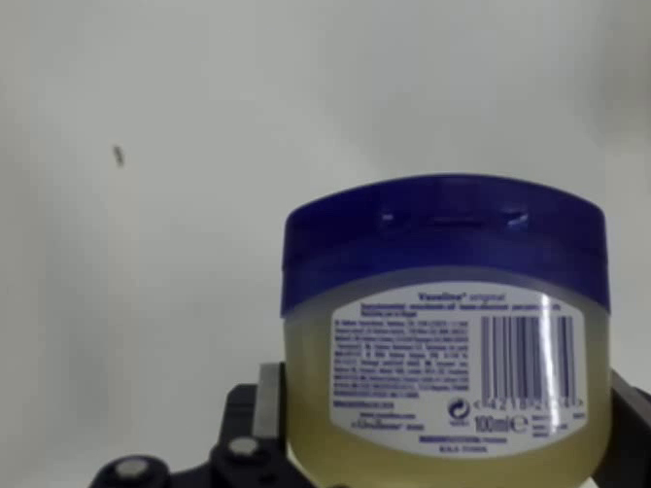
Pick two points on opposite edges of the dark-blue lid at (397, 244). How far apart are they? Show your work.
Actual span ≈ 6.9 cm
Endpoints: (282, 247), (605, 240)
Apparent span = sqrt((605 - 282)^2 + (247 - 240)^2) = 323 px
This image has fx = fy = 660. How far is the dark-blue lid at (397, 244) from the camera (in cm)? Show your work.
Depth = focal length * actual span / apparent span = 660 * 6.9 / 323 = 14.1 cm
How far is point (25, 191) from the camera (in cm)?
23.8
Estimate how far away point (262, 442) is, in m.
0.122
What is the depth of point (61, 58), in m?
0.232
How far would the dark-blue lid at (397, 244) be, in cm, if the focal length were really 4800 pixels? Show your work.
Depth = focal length * actual span / apparent span = 4800 * 6.9 / 323 = 102.5 cm
